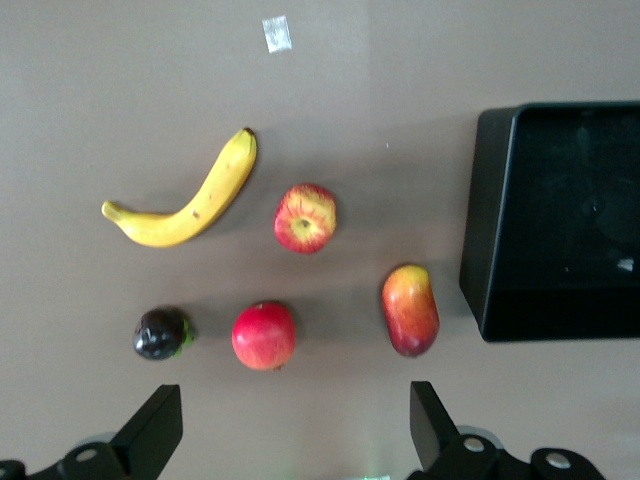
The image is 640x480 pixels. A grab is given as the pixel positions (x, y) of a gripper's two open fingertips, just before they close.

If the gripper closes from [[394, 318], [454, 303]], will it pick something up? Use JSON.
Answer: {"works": false, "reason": "finger_hits_object"}

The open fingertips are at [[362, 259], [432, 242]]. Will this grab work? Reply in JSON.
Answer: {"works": false, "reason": "misses"}

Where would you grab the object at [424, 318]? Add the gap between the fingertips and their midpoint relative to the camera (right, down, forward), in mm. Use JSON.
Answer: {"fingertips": [[376, 316], [442, 301]], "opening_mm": 83, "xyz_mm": [106, 80, 478]}

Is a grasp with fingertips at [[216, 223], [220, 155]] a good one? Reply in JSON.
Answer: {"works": false, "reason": "finger_hits_object"}

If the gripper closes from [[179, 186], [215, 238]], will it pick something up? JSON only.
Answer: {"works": true}

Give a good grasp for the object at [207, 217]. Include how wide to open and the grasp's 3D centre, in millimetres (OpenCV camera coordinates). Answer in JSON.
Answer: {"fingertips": [[187, 187], [214, 230]], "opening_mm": 57, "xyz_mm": [-139, -40, 443]}

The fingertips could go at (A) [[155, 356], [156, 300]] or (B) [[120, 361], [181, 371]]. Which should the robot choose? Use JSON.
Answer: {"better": "A", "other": "misses"}

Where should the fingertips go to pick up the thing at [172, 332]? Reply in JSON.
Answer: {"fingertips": [[133, 314], [194, 346]]}

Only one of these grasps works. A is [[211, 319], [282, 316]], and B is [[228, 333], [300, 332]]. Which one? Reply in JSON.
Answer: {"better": "B", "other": "slips"}

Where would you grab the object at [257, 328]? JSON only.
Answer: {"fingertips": [[228, 326], [301, 340]]}

